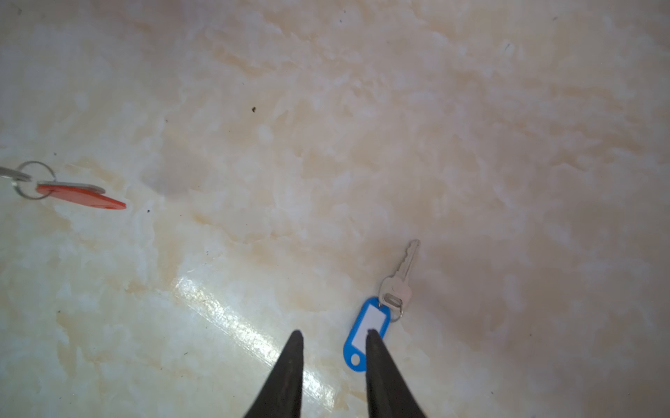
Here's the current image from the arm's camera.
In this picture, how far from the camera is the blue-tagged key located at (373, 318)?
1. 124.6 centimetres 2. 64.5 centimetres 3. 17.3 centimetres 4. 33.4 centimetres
3
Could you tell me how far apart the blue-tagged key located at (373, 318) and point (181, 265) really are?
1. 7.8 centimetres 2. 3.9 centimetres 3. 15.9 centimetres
3
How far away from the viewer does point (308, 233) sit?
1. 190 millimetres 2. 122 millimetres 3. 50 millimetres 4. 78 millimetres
1
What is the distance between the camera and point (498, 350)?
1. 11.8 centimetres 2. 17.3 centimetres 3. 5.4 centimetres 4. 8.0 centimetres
2
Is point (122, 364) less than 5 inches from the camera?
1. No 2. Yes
1
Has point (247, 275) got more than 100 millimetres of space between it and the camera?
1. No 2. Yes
2
